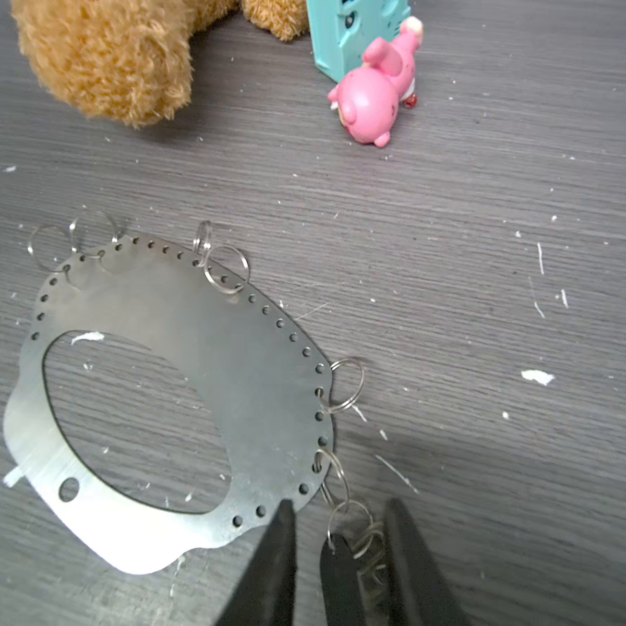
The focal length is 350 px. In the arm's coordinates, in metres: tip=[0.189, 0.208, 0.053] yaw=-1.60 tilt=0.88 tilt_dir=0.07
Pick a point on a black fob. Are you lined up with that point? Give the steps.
Black fob: at (340, 574)
Going straight down, the gripper lands at: (353, 503)
Offset right in the picture: about -0.003 m
Offset up in the picture: about -0.020 m
Picture right, in the arm's axes = (cos(yaw), sin(yaw)) = (cos(-1.60), sin(-1.60)) = (-0.029, -1.000)
Picture up, in the arm's axes = (-sin(yaw), cos(yaw)) = (1.000, -0.029)
Move = offset right * picture right + offset up * picture up = -0.003 * (-0.029, -1.000) + (-0.020) * (1.000, -0.029) = (-0.020, 0.004) m
New position = tip + move = (0.189, 0.208) + (-0.020, 0.004) = (0.169, 0.212) m
Distance to move = sqrt((-0.020)^2 + 0.004^2) = 0.02040 m
Lined up (within 0.02 m)? 0.02040 >= 0.02, so no
